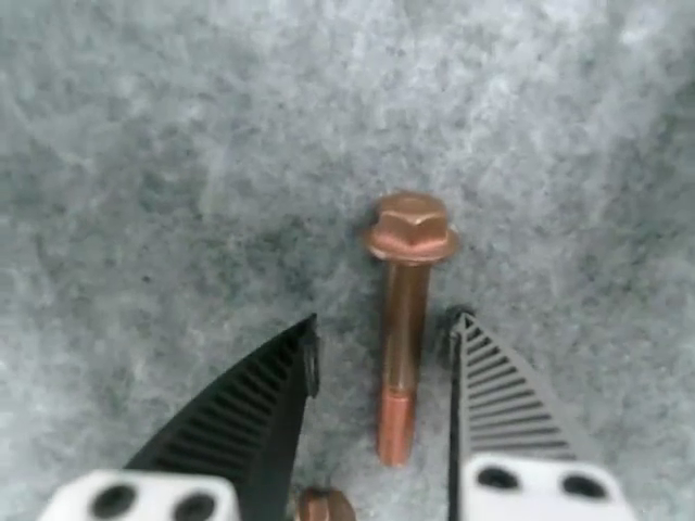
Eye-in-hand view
For this image, determine the depth of the spot at [601, 156].
=> About 10.4 centimeters.
what is distance between the spot at [237, 262] and the spot at [66, 347]
=> Estimated: 5.2 centimeters.
In this photo, does the spot at [121, 454] lie less than 9 centimeters from the point the shot was taken from? Reply YES or NO.
=> NO
What distance separates the spot at [66, 347] from the camera?
=> Approximately 12.6 centimeters.
Camera distance of the spot at [331, 36]?
=> About 9.6 centimeters from the camera.
